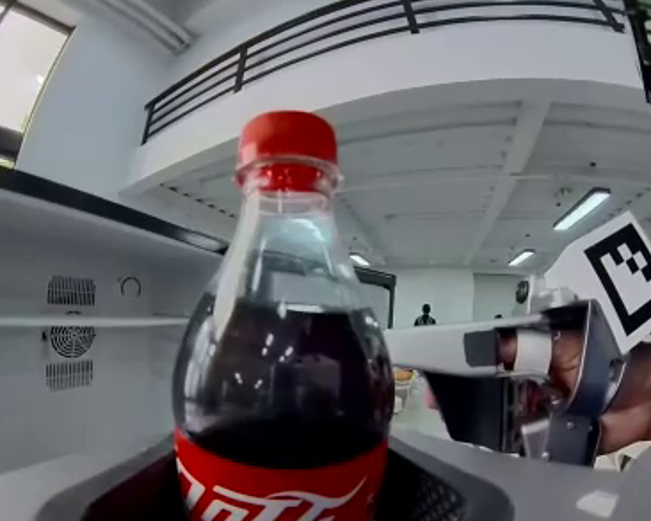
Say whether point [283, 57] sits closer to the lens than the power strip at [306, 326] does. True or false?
The camera can't see the power strip from here.
